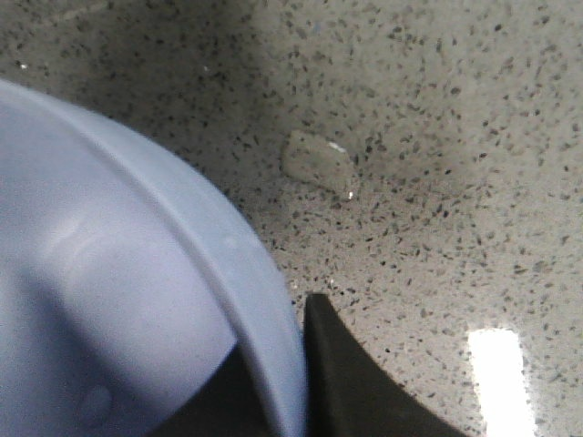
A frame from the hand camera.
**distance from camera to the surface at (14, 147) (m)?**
~0.13 meters.

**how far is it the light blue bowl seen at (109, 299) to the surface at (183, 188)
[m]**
~0.09 meters.

